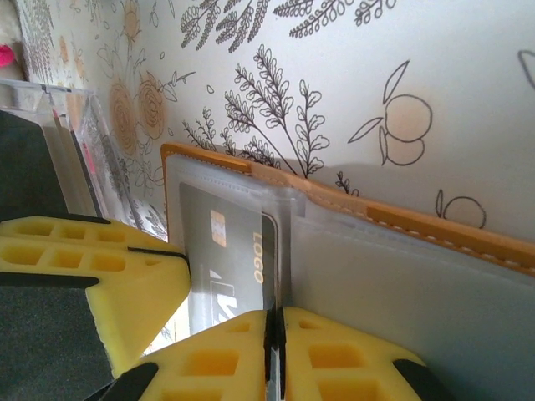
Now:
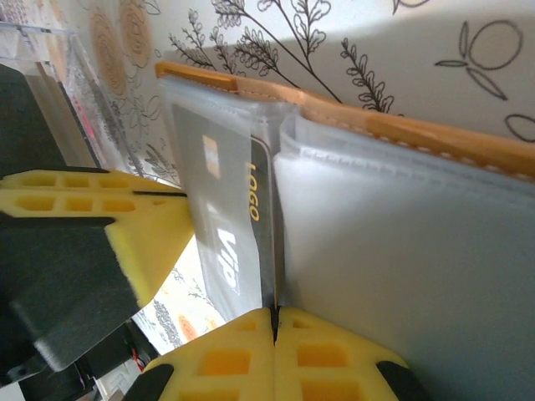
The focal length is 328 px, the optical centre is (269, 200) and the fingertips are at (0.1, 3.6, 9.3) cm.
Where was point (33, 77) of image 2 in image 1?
[48, 128]
